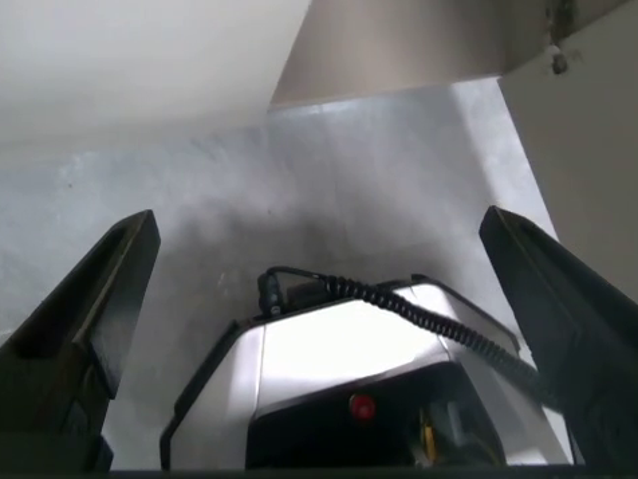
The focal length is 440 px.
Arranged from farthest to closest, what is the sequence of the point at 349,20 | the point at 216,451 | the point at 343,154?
the point at 343,154
the point at 349,20
the point at 216,451

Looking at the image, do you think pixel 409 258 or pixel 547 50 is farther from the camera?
pixel 409 258

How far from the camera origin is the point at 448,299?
20.49 inches

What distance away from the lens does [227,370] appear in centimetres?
46.5

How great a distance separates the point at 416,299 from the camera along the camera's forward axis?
505mm

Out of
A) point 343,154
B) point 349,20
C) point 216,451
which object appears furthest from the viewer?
point 343,154

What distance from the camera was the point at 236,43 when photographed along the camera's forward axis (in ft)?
1.116

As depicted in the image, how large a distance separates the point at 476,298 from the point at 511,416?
291 millimetres

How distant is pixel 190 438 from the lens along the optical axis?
462 millimetres

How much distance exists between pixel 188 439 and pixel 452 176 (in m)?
0.601

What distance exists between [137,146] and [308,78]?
0.942 feet

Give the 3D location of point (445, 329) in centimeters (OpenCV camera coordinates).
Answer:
(14.3, 10.2, 50.1)

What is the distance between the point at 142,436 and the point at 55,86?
1.781 feet

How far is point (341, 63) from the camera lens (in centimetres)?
59.1

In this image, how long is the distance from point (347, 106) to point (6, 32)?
0.560m

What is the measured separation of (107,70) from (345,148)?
46.3 centimetres

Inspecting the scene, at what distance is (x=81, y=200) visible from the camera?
0.637 metres

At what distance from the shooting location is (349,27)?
0.592 meters

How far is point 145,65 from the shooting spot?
0.338 meters

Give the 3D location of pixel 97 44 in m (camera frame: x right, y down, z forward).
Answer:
(-0.154, -0.135, 0.291)

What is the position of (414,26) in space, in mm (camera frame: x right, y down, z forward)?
(133, -297, 615)

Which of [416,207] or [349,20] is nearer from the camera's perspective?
[349,20]
